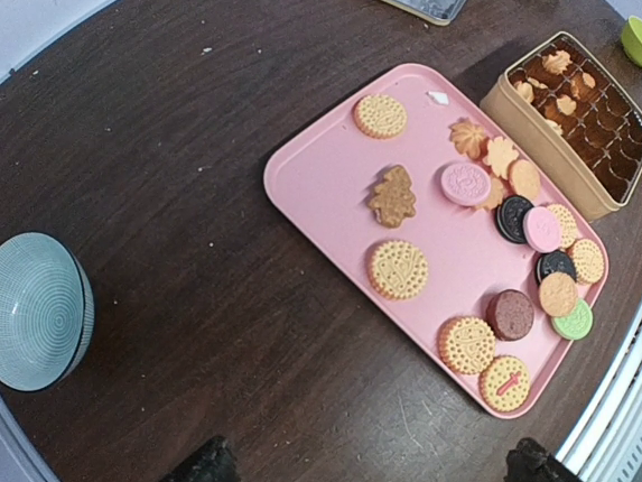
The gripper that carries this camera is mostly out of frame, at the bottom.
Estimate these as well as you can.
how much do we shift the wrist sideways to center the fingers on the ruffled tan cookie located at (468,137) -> right by 9.3 cm
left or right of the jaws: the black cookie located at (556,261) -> right
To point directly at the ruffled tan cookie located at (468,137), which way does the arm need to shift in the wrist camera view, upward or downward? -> up
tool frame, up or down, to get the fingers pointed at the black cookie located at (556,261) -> down
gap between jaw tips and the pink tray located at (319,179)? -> about 25.2 cm
